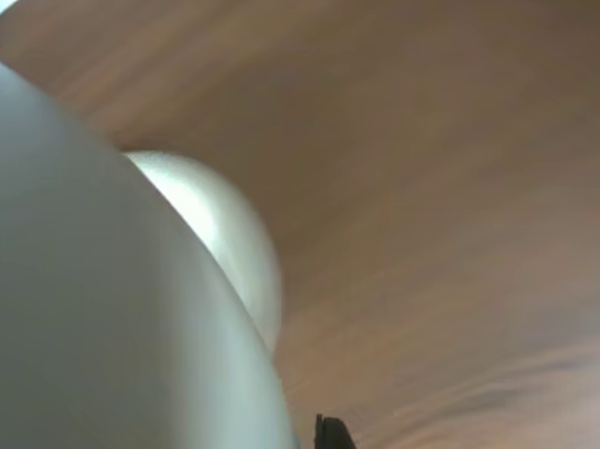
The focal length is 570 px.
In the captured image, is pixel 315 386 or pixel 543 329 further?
pixel 315 386

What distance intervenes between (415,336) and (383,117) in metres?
0.139

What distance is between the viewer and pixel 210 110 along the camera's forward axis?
389 mm

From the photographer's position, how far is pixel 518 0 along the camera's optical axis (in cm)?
35.7

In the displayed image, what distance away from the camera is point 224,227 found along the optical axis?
0.375 metres

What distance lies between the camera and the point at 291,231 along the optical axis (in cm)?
37.2

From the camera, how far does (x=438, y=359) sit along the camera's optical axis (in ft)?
1.141

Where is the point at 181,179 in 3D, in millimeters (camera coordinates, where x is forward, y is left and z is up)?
(386, 81, 31)

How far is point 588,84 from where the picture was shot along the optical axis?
34.6 cm

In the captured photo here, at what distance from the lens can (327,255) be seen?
0.366 meters

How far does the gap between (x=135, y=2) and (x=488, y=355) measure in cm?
33.8

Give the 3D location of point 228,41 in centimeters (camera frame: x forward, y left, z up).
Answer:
(39.1, 5.0, 12.5)

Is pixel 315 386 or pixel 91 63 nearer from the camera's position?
pixel 315 386

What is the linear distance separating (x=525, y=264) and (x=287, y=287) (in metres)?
0.146

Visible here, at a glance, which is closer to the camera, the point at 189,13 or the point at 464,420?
the point at 464,420

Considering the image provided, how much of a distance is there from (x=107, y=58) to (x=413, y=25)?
215mm

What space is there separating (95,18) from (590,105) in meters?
0.338

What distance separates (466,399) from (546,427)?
47 millimetres

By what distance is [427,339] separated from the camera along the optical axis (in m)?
0.350

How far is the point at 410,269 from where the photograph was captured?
356 millimetres

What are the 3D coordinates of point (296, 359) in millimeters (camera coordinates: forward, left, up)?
(364, 3, -87)
